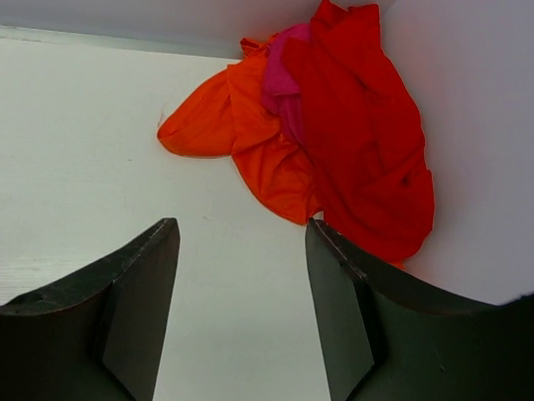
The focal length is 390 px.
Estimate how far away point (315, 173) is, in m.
0.54
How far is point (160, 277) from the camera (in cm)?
12.1
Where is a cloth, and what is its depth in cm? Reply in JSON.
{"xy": [360, 115], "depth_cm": 44.5}
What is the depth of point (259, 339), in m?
0.46
